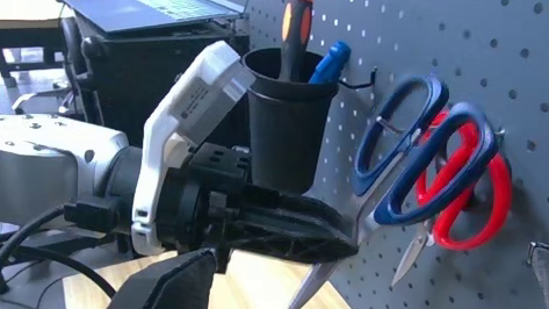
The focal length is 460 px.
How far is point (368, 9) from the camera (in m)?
0.370
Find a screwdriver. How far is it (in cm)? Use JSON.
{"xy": [297, 14], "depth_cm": 36.3}
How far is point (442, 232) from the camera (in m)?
0.304
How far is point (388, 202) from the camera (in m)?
0.242
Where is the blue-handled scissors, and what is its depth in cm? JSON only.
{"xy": [367, 179], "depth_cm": 26.3}
